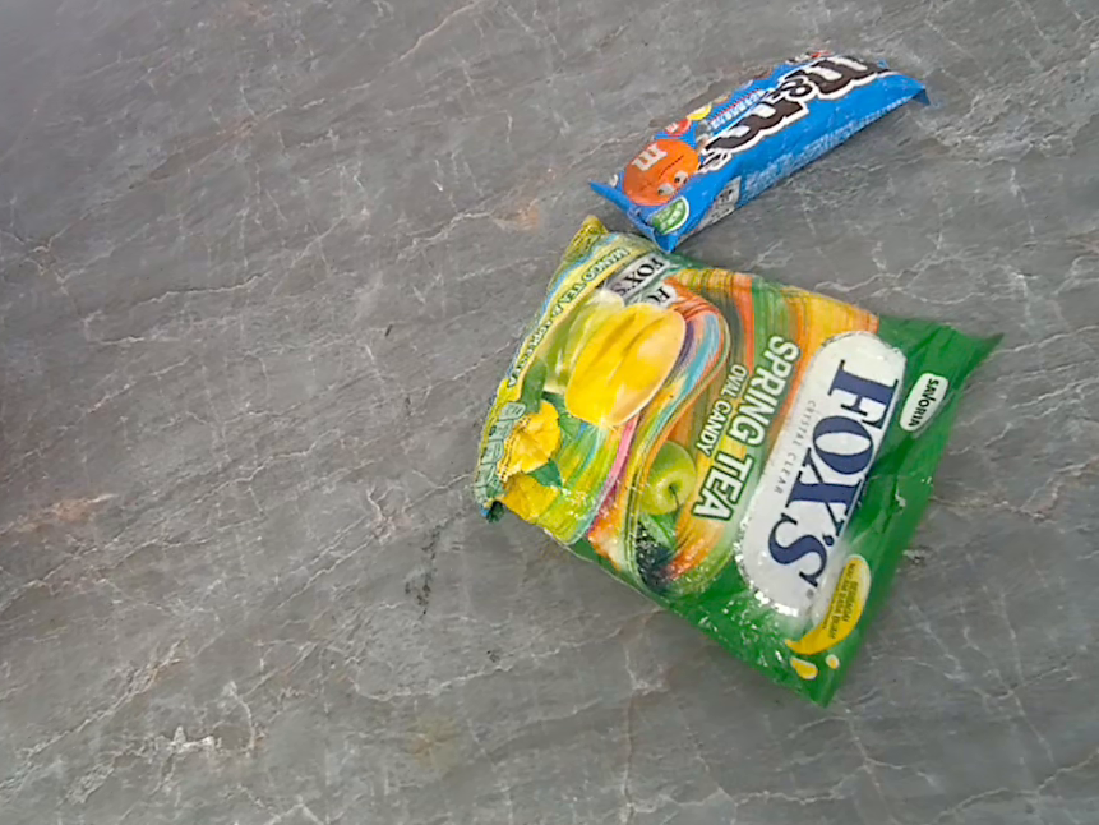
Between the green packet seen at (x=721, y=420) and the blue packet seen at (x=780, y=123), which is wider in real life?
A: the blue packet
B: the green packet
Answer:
B
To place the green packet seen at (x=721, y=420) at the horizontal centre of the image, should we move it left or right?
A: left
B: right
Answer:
A
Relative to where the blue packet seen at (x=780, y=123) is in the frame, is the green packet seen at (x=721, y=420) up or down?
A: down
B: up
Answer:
A
